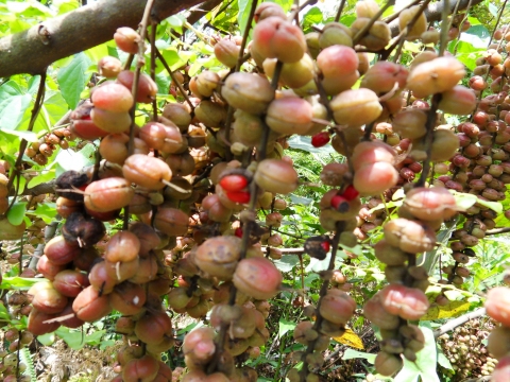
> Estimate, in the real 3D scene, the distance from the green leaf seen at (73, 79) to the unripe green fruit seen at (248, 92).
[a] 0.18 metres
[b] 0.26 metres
[a]
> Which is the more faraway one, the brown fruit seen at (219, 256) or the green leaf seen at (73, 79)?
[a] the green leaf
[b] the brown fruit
[a]
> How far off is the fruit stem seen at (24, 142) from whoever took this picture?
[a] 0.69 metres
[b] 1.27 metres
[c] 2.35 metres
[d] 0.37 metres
[d]
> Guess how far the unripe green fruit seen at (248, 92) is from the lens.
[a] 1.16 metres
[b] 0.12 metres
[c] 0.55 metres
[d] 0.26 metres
[d]
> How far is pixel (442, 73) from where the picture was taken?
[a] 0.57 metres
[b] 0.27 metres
[b]
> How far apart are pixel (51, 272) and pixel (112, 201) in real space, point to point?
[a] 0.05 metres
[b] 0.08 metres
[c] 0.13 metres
[a]
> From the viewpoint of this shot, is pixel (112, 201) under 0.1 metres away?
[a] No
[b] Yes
[a]
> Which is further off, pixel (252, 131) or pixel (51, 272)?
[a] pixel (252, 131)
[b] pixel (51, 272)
[b]
